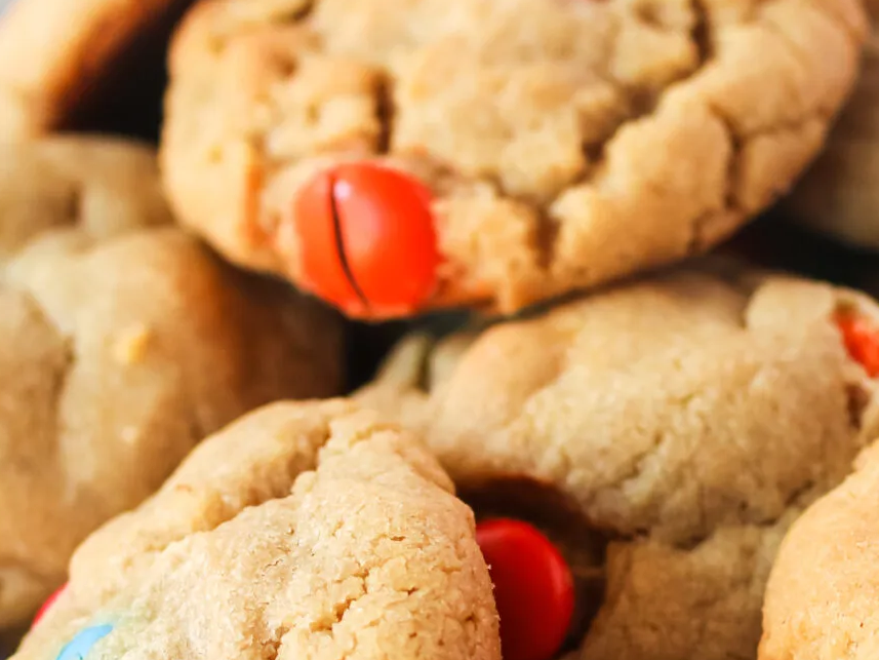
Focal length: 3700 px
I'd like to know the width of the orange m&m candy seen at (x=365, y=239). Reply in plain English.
The physical width of the orange m&m candy seen at (x=365, y=239) comes out to 1.4 centimetres.
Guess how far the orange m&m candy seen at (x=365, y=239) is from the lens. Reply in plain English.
The distance between the camera and the orange m&m candy seen at (x=365, y=239) comes out to 31.3 centimetres.
